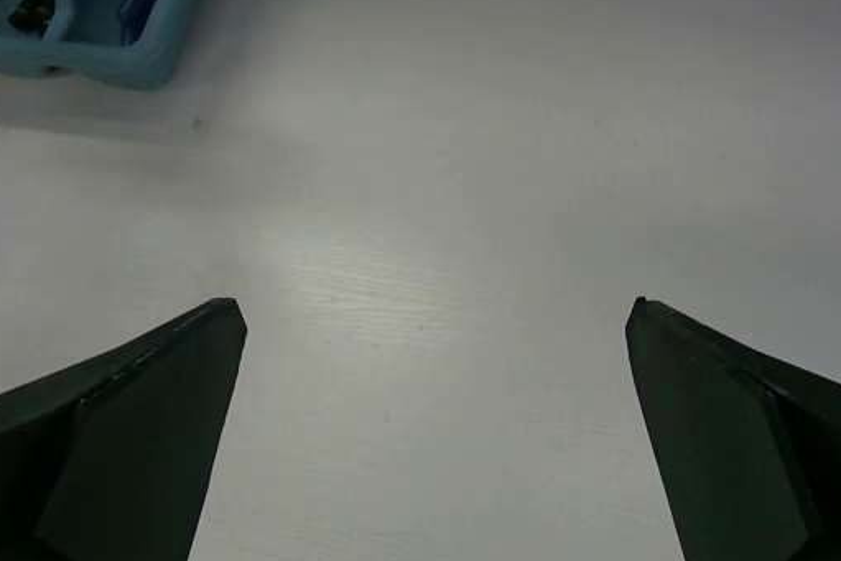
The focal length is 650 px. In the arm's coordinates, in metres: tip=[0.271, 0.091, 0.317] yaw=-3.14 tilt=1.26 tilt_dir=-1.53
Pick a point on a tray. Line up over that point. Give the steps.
Tray: pixel (157, 22)
Where the gripper would land: (492, 437)
Offset right in the picture ≈ -0.244 m
Offset up in the picture ≈ 0.297 m
Picture right, in the arm's axes = (cos(yaw), sin(yaw)) = (cos(-3.14), sin(-3.14)) = (-1.000, -0.002)
Picture up, in the arm's axes = (-sin(yaw), cos(yaw)) = (0.002, -1.000)
Move = offset right × picture right + offset up × picture up = -0.244 × (-1.000, -0.002) + 0.297 × (0.002, -1.000) = (0.245, -0.297) m
Target = tip + move = (0.271, 0.091) + (0.245, -0.297) = (0.516, -0.206) m
Length of the move = √(0.245² + (-0.297)²) = 0.385 m
Already lined up (within 0.02 m)? 0.385 ≥ 0.02, so no
